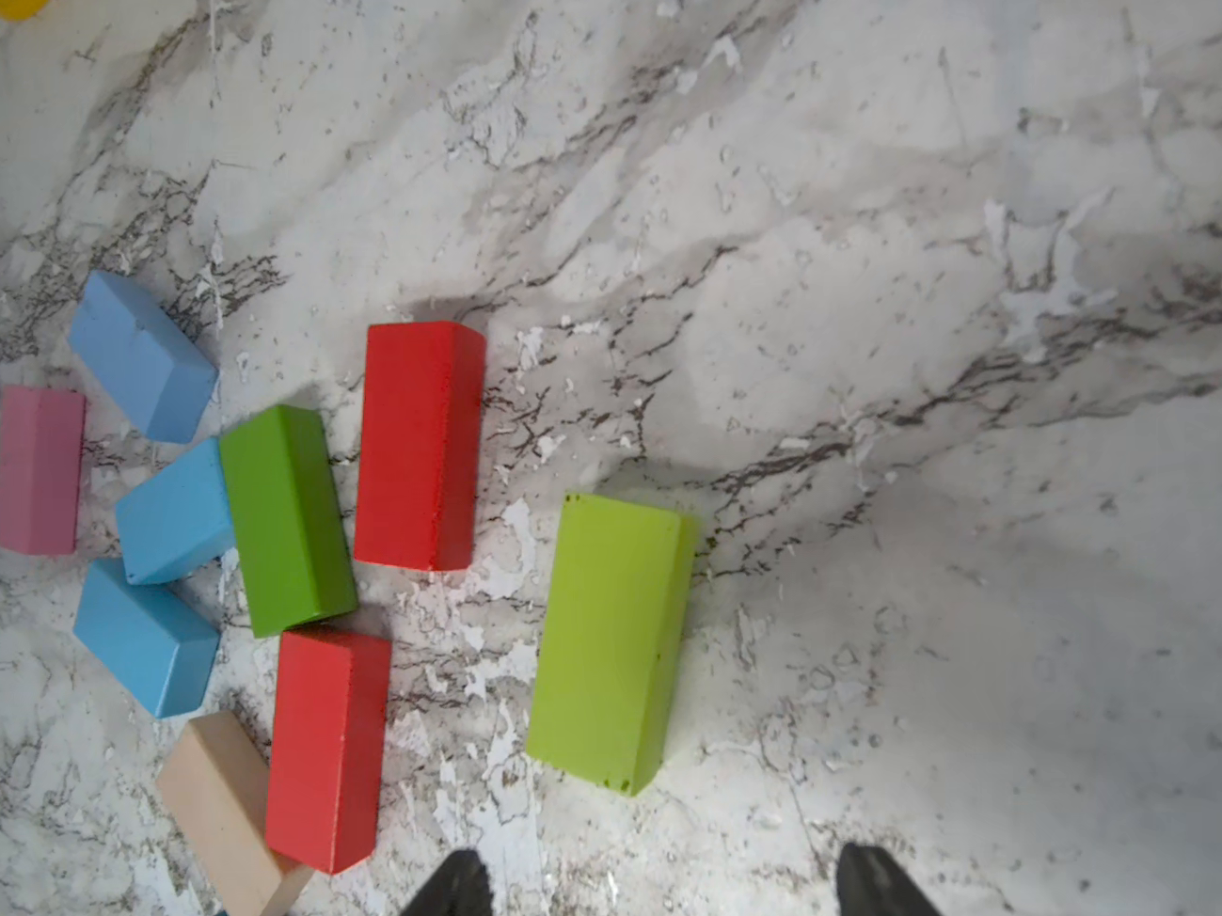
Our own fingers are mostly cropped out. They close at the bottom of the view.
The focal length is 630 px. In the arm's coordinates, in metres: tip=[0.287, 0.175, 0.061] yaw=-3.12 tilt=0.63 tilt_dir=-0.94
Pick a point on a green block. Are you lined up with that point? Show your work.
Green block: pixel (622, 571)
Where the gripper would land if lowered vertically: (744, 779)
Offset right in the picture ≈ -0.023 m
Offset up in the picture ≈ 0.044 m
Picture right, in the arm's axes = (cos(yaw), sin(yaw)) = (cos(-3.12), sin(-3.12)) = (-1.000, -0.022)
Picture up, in the arm's axes = (-sin(yaw), cos(yaw)) = (0.022, -1.000)
Move = offset right · picture right + offset up · picture up = -0.023 · (-1.000, -0.022) + 0.044 · (0.022, -1.000) = (0.024, -0.043) m
New position = tip + move = (0.287, 0.175) + (0.024, -0.043) = (0.311, 0.132) m
Distance to move = √(0.024² + (-0.043)²) = 0.049 m
Lined up (within 0.02 m)? 0.049 ≥ 0.02, so no
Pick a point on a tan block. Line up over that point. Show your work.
Tan block: pixel (214, 775)
Where the gripper would land if lowered vertically: (744, 779)
Offset right in the picture ≈ -0.166 m
Offset up in the picture ≈ -0.017 m
Picture right, in the arm's axes = (cos(yaw), sin(yaw)) = (cos(-3.12), sin(-3.12)) = (-1.000, -0.022)
Picture up, in the arm's axes = (-sin(yaw), cos(yaw)) = (0.022, -1.000)
Move = offset right · picture right + offset up · picture up = -0.166 · (-1.000, -0.022) + (-0.017) · (0.022, -1.000) = (0.166, 0.021) m
New position = tip + move = (0.287, 0.175) + (0.166, 0.021) = (0.453, 0.196) m
Distance to move = √(0.166² + 0.021²) = 0.167 m
Lined up already (within 0.02 m)? 0.167 ≥ 0.02, so no
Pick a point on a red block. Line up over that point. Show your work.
Red block: pixel (428, 359)
Where the gripper would land if lowered vertically: (744, 779)
Offset right in the picture ≈ -0.079 m
Offset up in the picture ≈ 0.094 m
Picture right, in the arm's axes = (cos(yaw), sin(yaw)) = (cos(-3.12), sin(-3.12)) = (-1.000, -0.022)
Picture up, in the arm's axes = (-sin(yaw), cos(yaw)) = (0.022, -1.000)
Move = offset right · picture right + offset up · picture up = -0.079 · (-1.000, -0.022) + 0.094 · (0.022, -1.000) = (0.081, -0.092) m
New position = tip + move = (0.287, 0.175) + (0.081, -0.092) = (0.368, 0.083) m
Distance to move = √(0.081² + (-0.092)²) = 0.123 m
Lined up already (within 0.02 m)? 0.123 ≥ 0.02, so no
